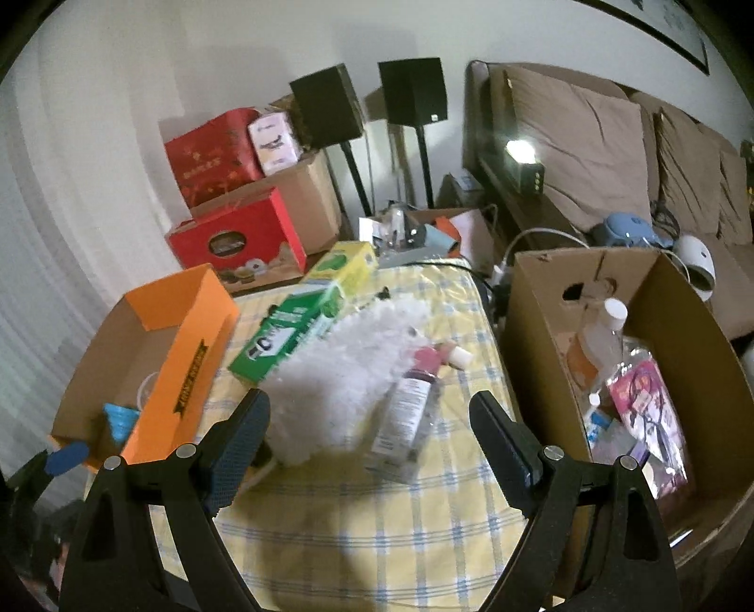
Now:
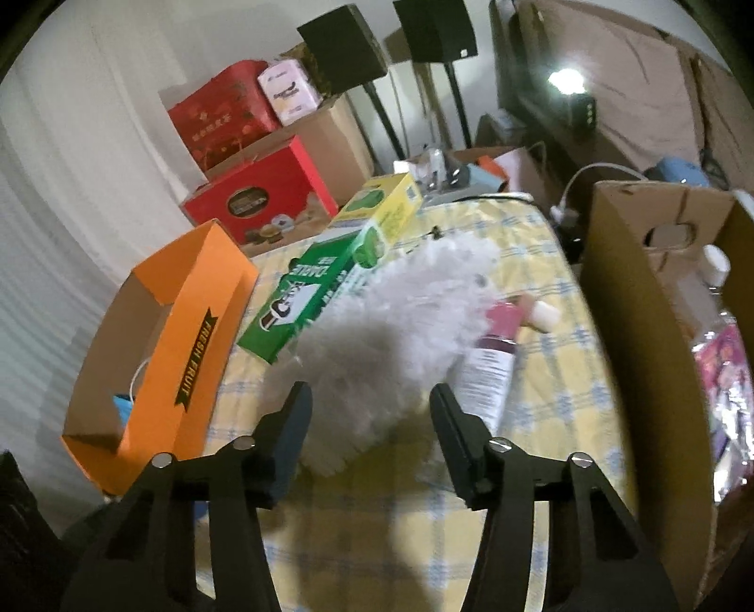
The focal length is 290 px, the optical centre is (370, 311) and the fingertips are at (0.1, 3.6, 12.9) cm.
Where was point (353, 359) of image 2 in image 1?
[318, 383]
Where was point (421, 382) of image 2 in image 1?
[364, 401]
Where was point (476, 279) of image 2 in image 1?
[409, 330]
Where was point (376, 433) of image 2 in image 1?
[331, 436]
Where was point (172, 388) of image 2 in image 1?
[172, 399]
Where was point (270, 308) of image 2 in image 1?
[255, 343]
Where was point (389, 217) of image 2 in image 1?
[350, 278]
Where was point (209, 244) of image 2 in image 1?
[205, 286]
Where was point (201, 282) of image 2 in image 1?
[199, 317]
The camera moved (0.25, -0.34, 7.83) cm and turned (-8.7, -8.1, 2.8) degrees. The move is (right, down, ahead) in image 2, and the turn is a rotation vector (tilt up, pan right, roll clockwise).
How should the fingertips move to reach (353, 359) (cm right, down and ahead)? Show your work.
Match in image 1: (318, 383)
Lens distortion: too large to triangulate
Depth by eye ≈ 16.4 cm
Right of the camera = (x - centre x) * depth / focal length = (353 - 370) * 16.4 / 290 = -1.0 cm
Down from the camera = (y - centre y) * depth / focal length = (359 - 311) * 16.4 / 290 = 2.7 cm
Offset = (right, down, depth) - fingertips = (-1.0, 2.7, 16.4) - (0.1, 3.6, 12.9) = (-1.1, -0.9, 3.5) cm
Is that point where the fingertips would close? no
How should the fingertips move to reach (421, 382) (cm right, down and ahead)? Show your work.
Match in image 1: (364, 401)
Lens distortion: small
Corrected for the turn = (364, 401) rotated by (8.7, 8.1, -2.8) degrees = (408, 354)
Shift in y = 354 - 382 = -28 px
Pixels from centre = 354 - 311 = 43 px
Depth = (focal length * move down - pixels from centre * move ahead) / shift = (290 * (-0.34) - 43 * 7.83) / (-28) = (-98.6 - 336.69) / (-28) = -435.29 / (-28) = 15.5 cm
Right of the camera = (x - centre x) * depth / focal length = (421 - 370) * 15.5 / 290 = 2.7 cm
Down from the camera = (y - centre y) * depth / focal length = (382 - 311) * 15.5 / 290 = 3.8 cm
Offset = (right, down, depth) - fingertips = (2.7, 3.8, 15.5) - (0.1, 3.6, 12.9) = (2.6, 0.2, 2.6) cm
Is that point where the fingertips would close? no
